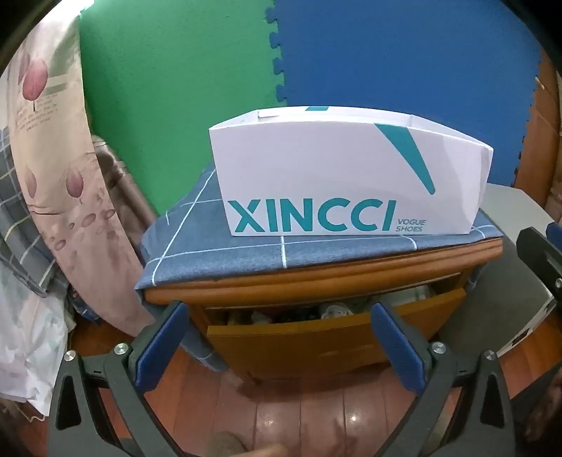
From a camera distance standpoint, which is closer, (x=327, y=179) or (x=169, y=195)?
(x=327, y=179)

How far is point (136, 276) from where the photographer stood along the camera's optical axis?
1.669 feet

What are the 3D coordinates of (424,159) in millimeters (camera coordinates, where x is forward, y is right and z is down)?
(149, 126, -69)

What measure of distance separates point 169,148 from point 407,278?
0.646m

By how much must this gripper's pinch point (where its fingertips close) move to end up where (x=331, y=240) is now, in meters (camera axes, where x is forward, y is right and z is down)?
(0.068, 0.048, -0.033)

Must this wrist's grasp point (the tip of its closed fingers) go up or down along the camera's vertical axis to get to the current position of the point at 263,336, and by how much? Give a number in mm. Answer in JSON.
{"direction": "down", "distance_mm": 85}

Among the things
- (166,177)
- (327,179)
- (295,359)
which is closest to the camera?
(327,179)

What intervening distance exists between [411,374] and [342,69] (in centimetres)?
57.8

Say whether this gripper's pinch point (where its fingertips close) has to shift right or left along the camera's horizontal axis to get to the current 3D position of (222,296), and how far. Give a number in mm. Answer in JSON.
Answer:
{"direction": "left", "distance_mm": 51}

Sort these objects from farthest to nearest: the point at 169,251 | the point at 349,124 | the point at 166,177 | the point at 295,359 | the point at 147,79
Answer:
1. the point at 166,177
2. the point at 147,79
3. the point at 295,359
4. the point at 169,251
5. the point at 349,124

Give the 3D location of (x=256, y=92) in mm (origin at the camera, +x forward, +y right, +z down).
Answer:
(451, -58, -367)

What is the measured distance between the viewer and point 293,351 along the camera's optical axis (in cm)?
28.1

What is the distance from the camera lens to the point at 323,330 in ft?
0.791

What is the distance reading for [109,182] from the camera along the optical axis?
0.524 m

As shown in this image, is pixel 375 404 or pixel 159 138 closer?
pixel 375 404

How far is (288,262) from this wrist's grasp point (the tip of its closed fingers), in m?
0.050

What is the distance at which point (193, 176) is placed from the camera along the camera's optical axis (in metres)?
0.587

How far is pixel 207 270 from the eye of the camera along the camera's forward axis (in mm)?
181

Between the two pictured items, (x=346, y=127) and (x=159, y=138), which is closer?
(x=346, y=127)

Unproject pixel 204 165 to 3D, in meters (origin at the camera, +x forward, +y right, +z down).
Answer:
(0.565, -0.214, -0.210)

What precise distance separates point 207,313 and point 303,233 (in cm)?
17.0

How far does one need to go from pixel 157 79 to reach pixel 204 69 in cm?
14.5

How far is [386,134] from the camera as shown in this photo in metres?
0.142

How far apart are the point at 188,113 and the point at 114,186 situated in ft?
1.136

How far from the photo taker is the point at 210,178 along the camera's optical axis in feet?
1.237

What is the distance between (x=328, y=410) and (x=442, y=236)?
1.620 ft

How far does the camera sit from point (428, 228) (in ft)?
0.635
